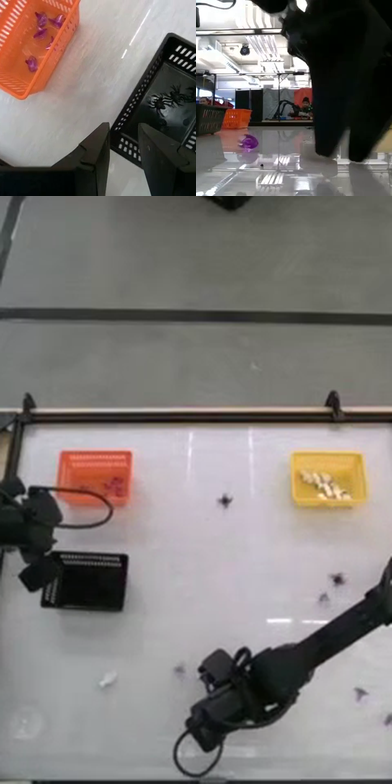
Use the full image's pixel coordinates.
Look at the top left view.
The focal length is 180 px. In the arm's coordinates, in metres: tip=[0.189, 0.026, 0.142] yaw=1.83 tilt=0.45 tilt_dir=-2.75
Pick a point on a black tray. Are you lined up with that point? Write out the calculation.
Black tray: pixel (183, 103)
Spot straight below the gripper: (122, 123)
Gap right in the image ≈ 0.088 m
Gap up in the image ≈ 0.027 m
Image right, in the arm's axes = (cos(yaw), sin(yaw)) = (cos(1.83), sin(1.83)) = (-0.256, 0.967)
Image up, in the arm's axes = (-sin(yaw), cos(yaw)) = (-0.967, -0.256)
Move = gap right × image right + gap up × image up = 0.088 × (-0.256, 0.967) + 0.027 × (-0.967, -0.256) = (-0.049, 0.078) m
New position = tip + move = (0.189, 0.026) + (-0.049, 0.078) = (0.140, 0.104) m
Distance to move = √((-0.049)² + 0.078²) = 0.092 m
Lined up (within 0.02 m)? 0.092 ≥ 0.02, so no
